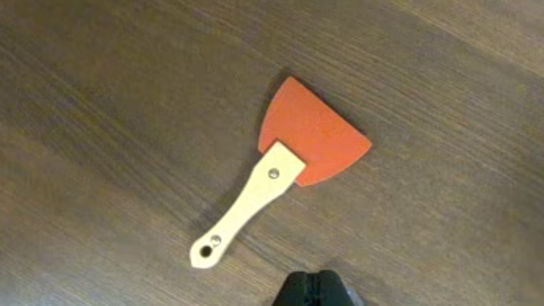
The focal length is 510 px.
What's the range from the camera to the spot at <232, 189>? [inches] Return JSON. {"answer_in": 18.7}
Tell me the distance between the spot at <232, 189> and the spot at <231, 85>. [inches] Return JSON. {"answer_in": 3.9}
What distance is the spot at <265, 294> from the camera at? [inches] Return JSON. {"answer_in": 17.9}
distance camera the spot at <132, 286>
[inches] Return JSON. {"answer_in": 18.6}
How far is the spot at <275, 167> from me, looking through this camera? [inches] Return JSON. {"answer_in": 17.9}
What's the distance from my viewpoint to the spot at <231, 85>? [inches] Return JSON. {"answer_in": 19.3}
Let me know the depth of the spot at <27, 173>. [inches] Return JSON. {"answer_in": 19.8}
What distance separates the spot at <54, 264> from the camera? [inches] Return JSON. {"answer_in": 19.1}
